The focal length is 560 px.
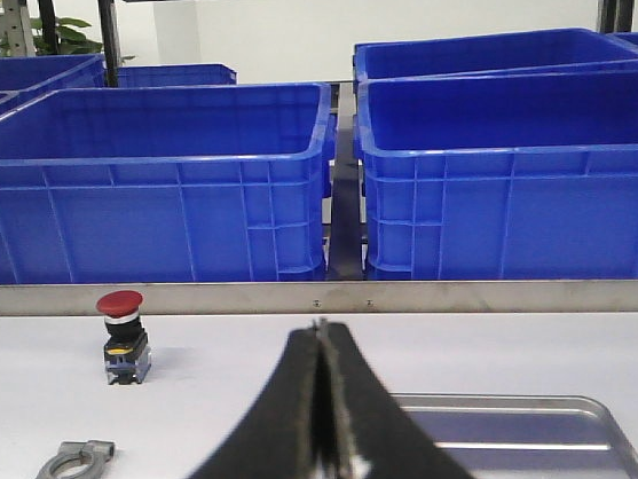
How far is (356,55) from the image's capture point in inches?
40.14

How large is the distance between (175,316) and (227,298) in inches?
2.35

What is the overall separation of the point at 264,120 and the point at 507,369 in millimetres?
509

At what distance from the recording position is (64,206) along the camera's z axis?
1.928 ft

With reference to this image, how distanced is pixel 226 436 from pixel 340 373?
0.372 metres

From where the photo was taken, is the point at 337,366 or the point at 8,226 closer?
the point at 337,366

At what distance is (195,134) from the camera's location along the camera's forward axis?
33.59 inches

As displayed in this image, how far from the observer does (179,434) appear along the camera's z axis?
0.437 meters

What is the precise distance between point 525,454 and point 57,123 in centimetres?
75.6

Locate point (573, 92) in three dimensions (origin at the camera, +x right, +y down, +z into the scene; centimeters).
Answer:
(35.7, -20.7, 79.7)

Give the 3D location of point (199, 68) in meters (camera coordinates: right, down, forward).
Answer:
(-0.449, -0.645, 2.096)

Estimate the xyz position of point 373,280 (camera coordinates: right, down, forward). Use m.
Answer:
(0.059, 0.044, 0.611)

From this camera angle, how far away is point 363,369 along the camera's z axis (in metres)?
0.095

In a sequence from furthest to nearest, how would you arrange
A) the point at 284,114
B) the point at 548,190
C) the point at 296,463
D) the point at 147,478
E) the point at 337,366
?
the point at 284,114
the point at 548,190
the point at 147,478
the point at 337,366
the point at 296,463

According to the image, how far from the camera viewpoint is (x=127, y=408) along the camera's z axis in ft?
1.542

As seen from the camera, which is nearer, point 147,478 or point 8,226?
point 147,478

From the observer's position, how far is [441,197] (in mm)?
558

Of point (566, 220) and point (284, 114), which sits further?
point (284, 114)

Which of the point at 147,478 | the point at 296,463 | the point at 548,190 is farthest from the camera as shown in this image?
the point at 548,190

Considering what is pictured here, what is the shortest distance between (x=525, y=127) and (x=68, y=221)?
0.628m

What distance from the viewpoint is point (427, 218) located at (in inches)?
22.49

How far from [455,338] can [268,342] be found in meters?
0.181

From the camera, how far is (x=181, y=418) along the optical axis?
45.5 centimetres
